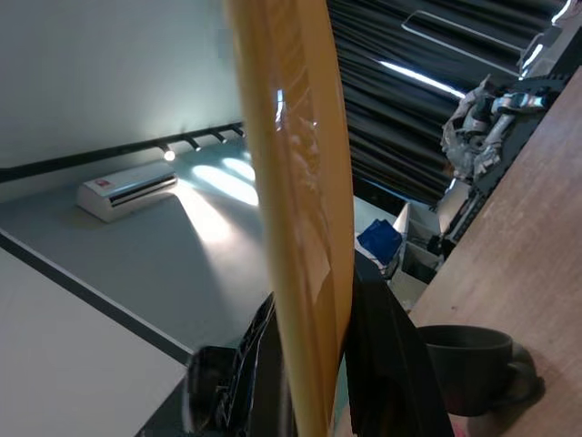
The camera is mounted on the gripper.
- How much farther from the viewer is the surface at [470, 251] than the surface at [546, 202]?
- Approx. 15.6 cm
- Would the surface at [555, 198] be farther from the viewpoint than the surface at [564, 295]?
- Yes
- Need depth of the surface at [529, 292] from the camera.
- Approx. 33.4 cm
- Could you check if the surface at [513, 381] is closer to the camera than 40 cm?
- Yes
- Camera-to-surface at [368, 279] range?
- Approx. 8.0 cm
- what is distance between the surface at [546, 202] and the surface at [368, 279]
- Approx. 40.6 cm
